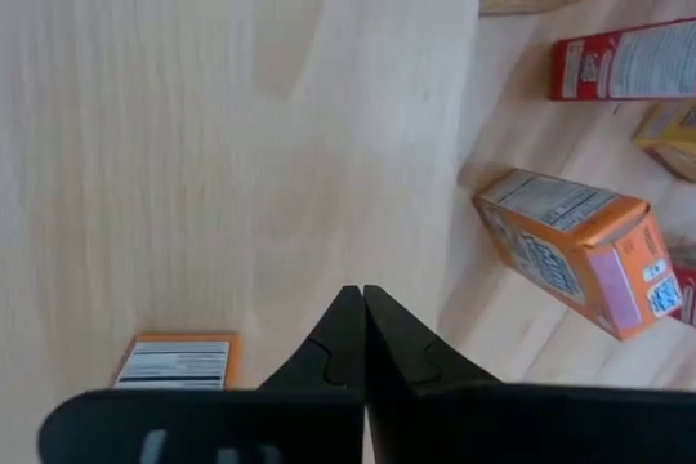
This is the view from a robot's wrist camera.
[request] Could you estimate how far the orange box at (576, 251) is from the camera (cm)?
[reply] The camera is 22.2 centimetres from the orange box at (576, 251).
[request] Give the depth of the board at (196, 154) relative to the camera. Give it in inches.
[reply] Around 5.9 inches.
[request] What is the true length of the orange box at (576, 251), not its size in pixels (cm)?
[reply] It measures roughly 13.6 centimetres.
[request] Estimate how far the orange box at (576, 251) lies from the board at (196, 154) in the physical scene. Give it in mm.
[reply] Roughly 199 millimetres in a straight line.
